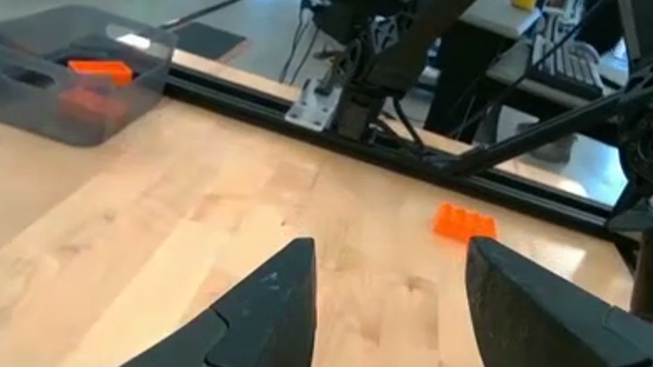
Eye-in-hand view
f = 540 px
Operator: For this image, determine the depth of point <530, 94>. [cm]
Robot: 105.5
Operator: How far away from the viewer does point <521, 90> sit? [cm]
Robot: 105.6
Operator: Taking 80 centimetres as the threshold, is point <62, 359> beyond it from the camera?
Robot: No
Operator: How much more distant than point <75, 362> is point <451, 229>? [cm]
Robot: 25.4
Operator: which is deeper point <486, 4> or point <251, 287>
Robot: point <486, 4>
